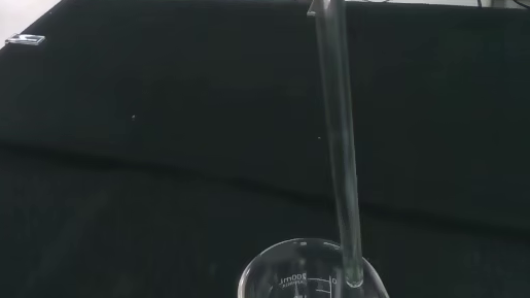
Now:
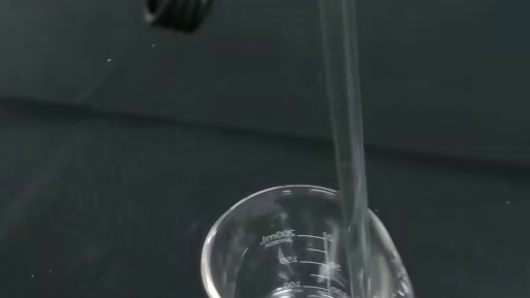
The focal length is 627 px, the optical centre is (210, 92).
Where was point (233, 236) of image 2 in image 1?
[262, 276]
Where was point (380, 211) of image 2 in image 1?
[372, 260]
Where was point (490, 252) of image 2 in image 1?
[461, 296]
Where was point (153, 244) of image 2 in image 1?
[180, 283]
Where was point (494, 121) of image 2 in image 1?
[467, 185]
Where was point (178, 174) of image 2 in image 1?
[199, 222]
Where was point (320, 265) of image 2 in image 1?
out of view
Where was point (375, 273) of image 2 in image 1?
out of view
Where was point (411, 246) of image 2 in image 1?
[396, 290]
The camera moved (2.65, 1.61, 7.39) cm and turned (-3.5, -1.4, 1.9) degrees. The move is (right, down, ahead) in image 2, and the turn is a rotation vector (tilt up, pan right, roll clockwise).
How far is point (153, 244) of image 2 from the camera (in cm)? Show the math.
Match in image 1: (180, 283)
Lens distortion: small
Without the rotation = (180, 283) rotated by (3.5, 1.4, -1.9) degrees = (201, 242)
Disparity in x = 201 - 153 = 48 px
Pixels from centre = 201 - 210 = -9 px
Depth = (focal length × move right - pixels from centre × move ahead) / disparity = (627 × 2.65 - (-9) × 7.39) / 48 = (1661.55 - (-66.51)) / 48 = 1728.06 / 48 = 36.0 cm
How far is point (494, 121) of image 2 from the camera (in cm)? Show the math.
Match in image 1: (467, 185)
Lens distortion: small
Without the rotation = (467, 185) rotated by (3.5, 1.4, -1.9) degrees = (486, 138)
Disparity in y = 138 - 121 = 17 px
Pixels from centre = 138 - 92 = 46 px
Depth = (focal length × move down - pixels from centre × move ahead) / disparity = (627 × 1.61 - 46 × 7.39) / 17 = (1009.47 - 339.94) / 17 = 669.53 / 17 = 39.4 cm
